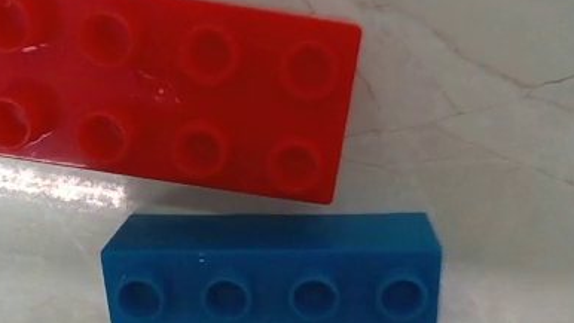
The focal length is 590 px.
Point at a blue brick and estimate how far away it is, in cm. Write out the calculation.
Position in the image: (271, 302)
Edges: (108, 304), (438, 302)
Apparent span = √((438 − 108)² + (304 − 302)²) = 330 px
True span ≈ 6.2 cm
Depth = focal length × true span / apparent span = 590 × 6.2 / 330 = 11.1 cm
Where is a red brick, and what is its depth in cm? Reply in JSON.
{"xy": [162, 87], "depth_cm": 9.7}
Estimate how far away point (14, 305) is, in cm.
13.4
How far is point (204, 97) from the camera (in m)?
0.098
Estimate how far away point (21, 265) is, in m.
0.130
